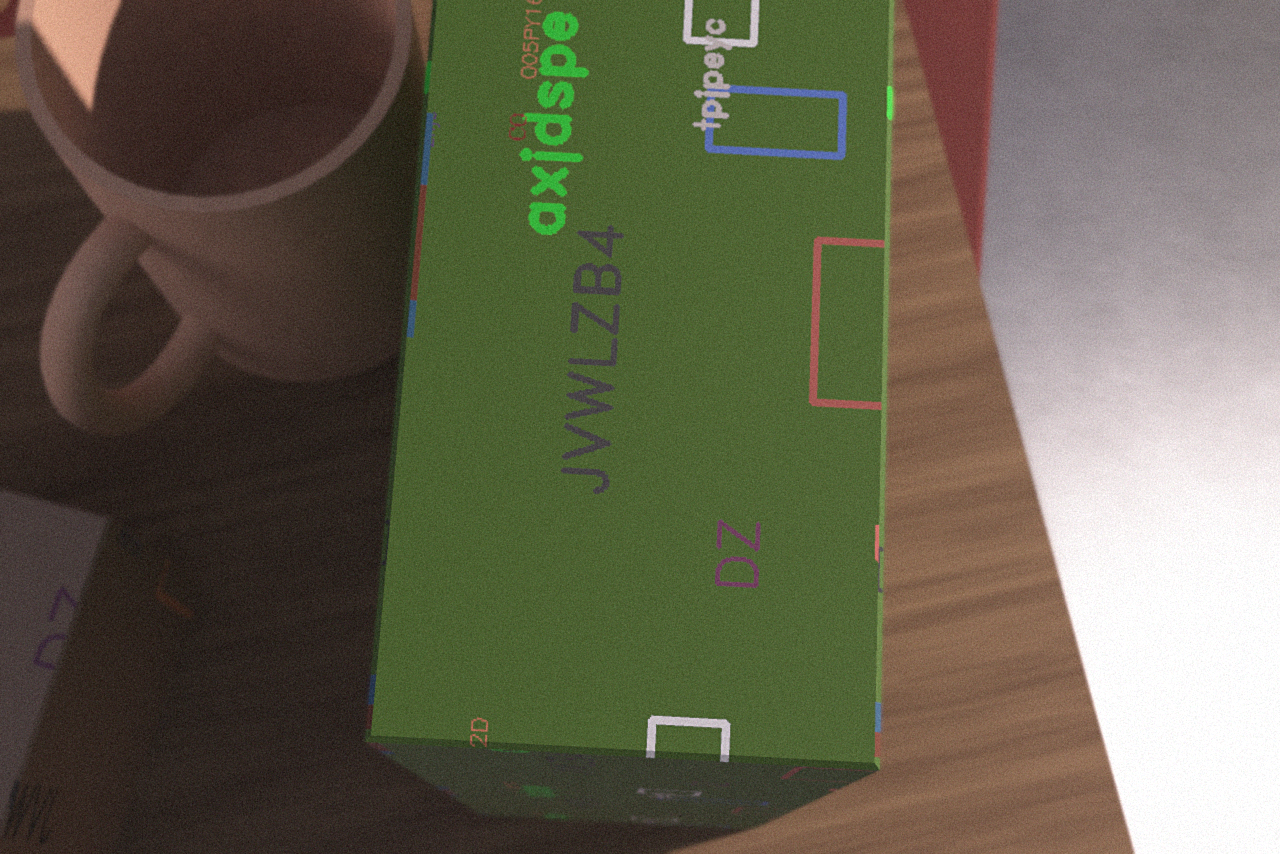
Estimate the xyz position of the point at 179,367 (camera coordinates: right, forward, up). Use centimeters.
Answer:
(-10.6, 41.0, 1.4)

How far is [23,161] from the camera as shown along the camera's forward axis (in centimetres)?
45.6

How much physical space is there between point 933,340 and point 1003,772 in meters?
0.107

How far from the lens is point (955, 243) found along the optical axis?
0.454m

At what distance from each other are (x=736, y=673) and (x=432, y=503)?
0.044m

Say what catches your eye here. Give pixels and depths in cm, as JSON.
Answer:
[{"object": "mug", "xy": [228, 132], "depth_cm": 45.4}]

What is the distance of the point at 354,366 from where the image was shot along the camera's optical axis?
43.7 centimetres

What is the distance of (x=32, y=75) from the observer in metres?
0.339

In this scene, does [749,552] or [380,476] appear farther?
[380,476]

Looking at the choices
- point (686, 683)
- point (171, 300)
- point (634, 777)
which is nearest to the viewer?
point (686, 683)

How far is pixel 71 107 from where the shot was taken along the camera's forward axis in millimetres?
365

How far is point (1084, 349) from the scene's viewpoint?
1.243 m

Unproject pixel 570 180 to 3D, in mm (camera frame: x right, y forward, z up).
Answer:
(-9, 238, 33)

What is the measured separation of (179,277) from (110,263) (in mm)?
31

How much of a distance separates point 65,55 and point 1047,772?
270 millimetres

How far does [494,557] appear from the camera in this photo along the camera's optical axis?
22.5 centimetres

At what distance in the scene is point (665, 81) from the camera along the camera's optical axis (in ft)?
0.794

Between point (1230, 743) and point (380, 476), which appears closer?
point (380, 476)
